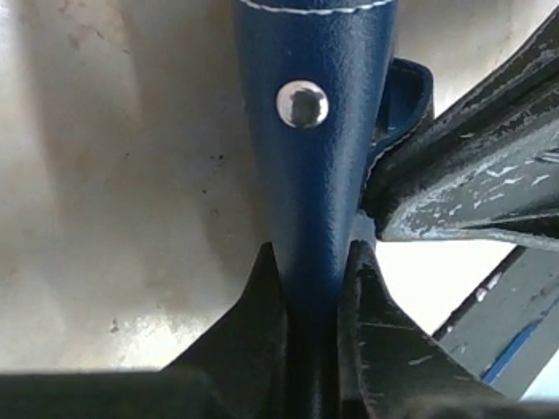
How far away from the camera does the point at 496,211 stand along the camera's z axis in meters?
0.146

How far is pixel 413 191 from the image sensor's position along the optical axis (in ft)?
0.435

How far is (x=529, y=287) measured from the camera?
0.318 metres

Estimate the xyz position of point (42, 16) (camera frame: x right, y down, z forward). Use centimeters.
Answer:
(-3.5, -2.9, 10.3)

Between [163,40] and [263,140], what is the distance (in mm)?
38

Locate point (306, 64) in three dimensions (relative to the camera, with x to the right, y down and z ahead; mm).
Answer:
(3, -18, 85)

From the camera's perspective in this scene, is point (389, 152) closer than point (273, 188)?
No

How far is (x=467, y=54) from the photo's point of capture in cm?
19.6

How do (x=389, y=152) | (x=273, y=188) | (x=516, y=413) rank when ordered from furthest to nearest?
(x=389, y=152) > (x=273, y=188) > (x=516, y=413)

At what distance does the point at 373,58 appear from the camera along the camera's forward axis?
88 mm

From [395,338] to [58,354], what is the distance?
0.229 feet

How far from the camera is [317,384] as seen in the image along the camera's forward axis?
4.60 inches

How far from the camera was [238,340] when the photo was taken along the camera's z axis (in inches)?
3.71

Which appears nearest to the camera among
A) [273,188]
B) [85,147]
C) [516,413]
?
[516,413]

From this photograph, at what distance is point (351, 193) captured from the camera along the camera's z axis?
0.098 metres

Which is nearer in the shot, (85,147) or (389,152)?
(85,147)

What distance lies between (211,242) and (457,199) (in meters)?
0.053

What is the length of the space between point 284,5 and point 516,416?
0.058 metres

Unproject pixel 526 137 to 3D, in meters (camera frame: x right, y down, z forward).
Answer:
(0.047, -0.014, 0.129)

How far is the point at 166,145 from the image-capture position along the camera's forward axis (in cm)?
13.1

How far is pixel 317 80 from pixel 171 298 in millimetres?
78

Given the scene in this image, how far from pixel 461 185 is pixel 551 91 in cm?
2.5

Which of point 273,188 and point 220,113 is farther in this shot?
point 220,113
